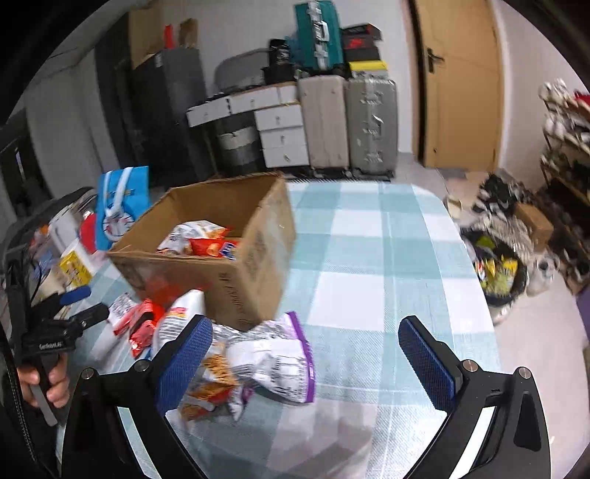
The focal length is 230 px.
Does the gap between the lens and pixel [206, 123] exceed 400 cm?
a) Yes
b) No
b)
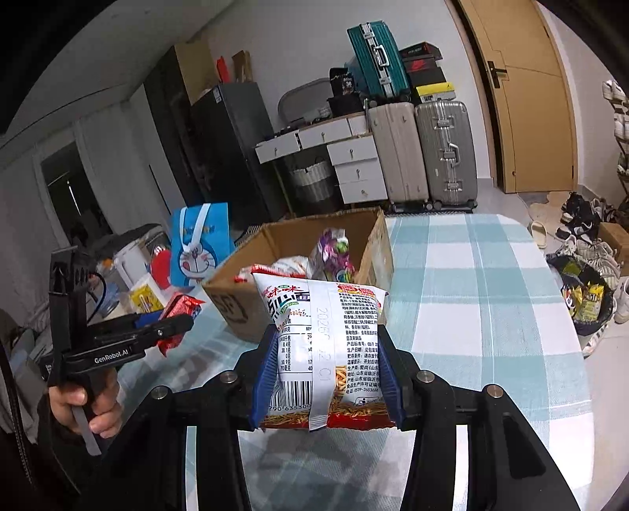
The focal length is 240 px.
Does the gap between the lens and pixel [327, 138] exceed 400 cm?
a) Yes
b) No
b)
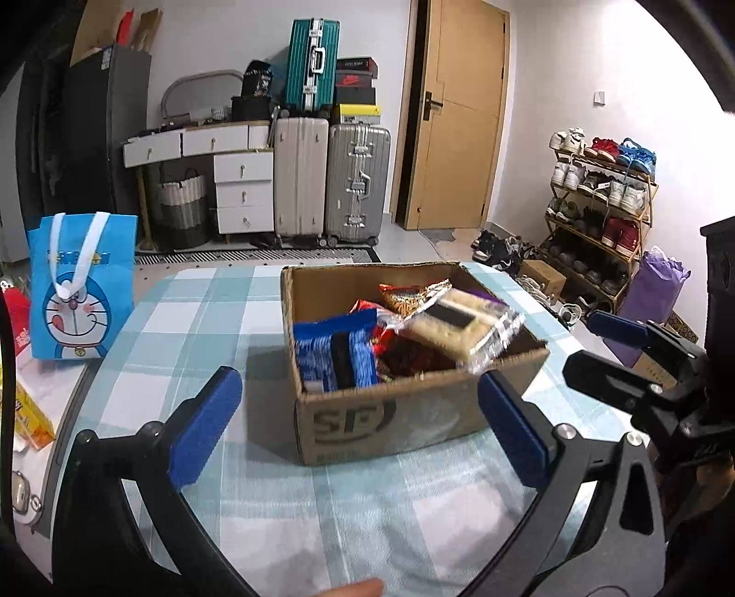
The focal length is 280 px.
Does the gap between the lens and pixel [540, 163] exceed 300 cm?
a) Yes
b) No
b)
